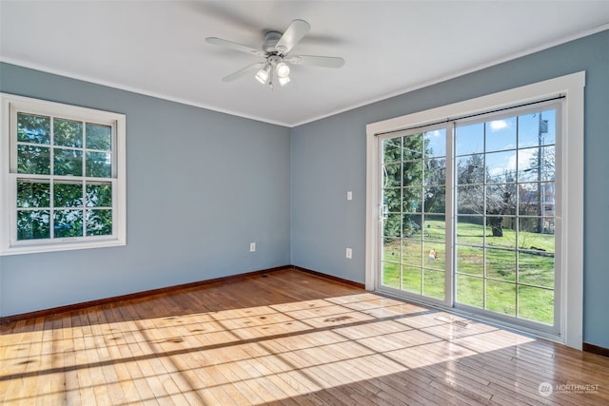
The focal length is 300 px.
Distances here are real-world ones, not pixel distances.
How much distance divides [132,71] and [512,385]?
4.09m

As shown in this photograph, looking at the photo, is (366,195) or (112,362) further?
(366,195)

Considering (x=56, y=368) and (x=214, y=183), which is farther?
(x=214, y=183)

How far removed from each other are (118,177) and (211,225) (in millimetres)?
1274

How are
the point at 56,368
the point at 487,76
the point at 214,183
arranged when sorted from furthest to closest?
the point at 214,183
the point at 487,76
the point at 56,368

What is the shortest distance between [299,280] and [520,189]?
288 centimetres

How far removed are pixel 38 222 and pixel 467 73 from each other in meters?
4.53

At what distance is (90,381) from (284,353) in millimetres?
1273

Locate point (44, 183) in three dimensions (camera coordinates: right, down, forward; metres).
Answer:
(-2.63, -0.20, 2.99)

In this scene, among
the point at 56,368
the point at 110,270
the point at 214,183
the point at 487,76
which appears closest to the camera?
the point at 56,368

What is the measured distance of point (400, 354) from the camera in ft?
7.40

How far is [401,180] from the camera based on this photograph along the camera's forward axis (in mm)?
3580

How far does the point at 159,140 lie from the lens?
12.1ft

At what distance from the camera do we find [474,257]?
9.74ft

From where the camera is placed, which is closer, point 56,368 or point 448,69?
point 56,368

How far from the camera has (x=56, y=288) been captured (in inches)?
118

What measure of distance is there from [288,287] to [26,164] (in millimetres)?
3121

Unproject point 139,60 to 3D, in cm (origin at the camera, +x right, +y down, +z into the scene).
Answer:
(-153, -132, 274)

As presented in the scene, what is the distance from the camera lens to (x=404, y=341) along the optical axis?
2.45 meters

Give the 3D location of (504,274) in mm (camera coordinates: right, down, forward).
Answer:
(1868, 666, 2762)

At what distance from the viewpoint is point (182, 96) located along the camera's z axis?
3701 mm

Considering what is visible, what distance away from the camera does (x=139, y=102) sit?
352 centimetres

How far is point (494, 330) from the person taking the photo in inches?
104
